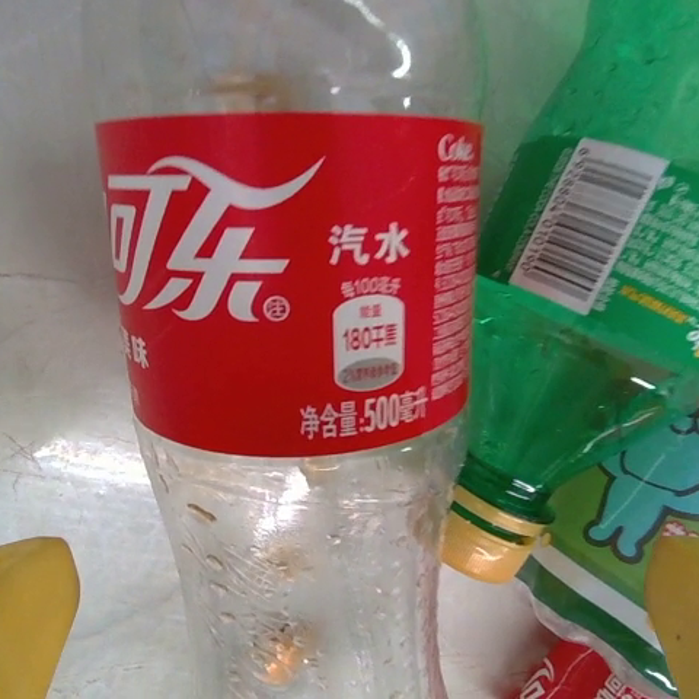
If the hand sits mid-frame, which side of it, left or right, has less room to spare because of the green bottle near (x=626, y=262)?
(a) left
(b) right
(b)
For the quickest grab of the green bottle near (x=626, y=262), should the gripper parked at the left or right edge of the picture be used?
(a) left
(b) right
(b)
